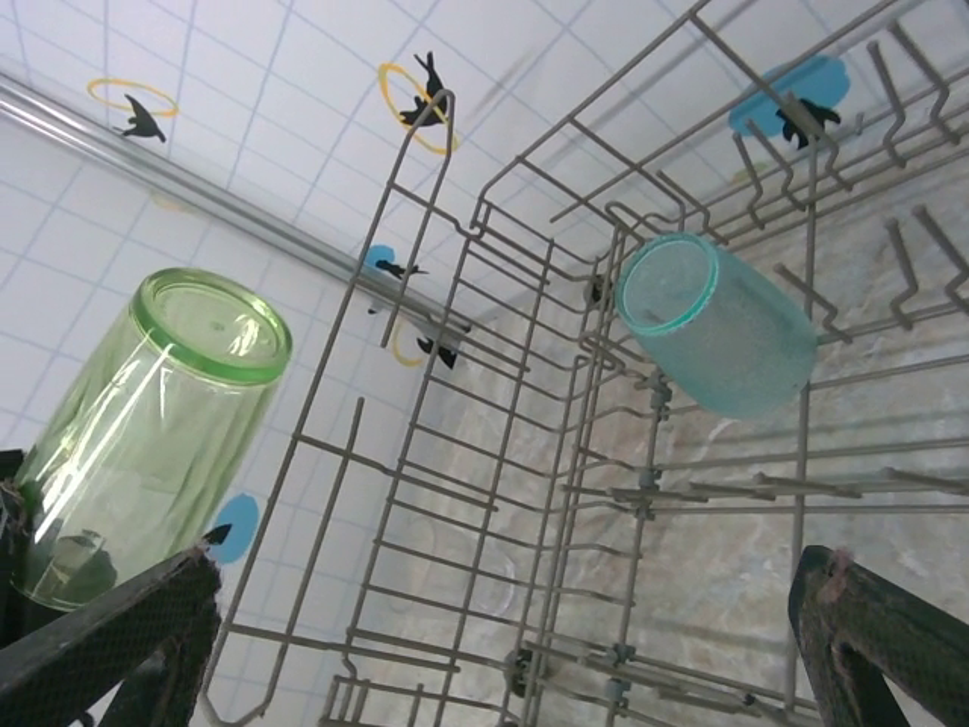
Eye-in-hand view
How close are the fingertips to the green cup @ (x=144, y=424), distance-wise, in mm? Just the number. 178
Tell me the sideways distance I'd have to cover to line up with the teal cup @ (x=724, y=327). Measure in mm. right: 105
if the hand moves 400 mm straight ahead, does it still fall short of the teal cup @ (x=724, y=327)
Return a boolean. false
